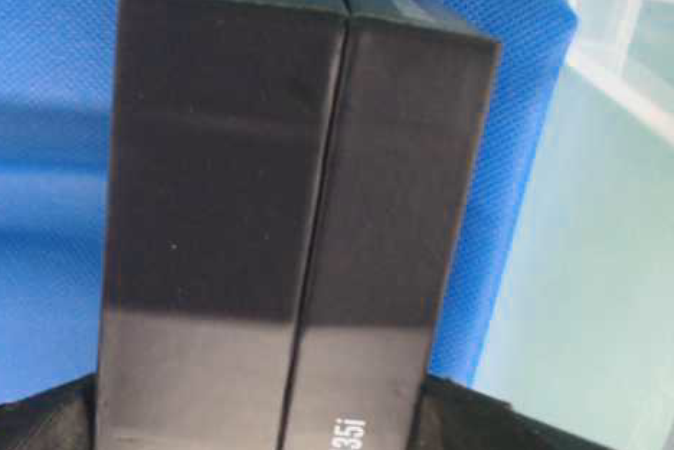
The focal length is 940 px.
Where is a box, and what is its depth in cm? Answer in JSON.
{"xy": [274, 343], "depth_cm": 13.6}
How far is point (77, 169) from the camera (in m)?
0.233
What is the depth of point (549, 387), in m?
0.265
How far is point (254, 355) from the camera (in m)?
0.137
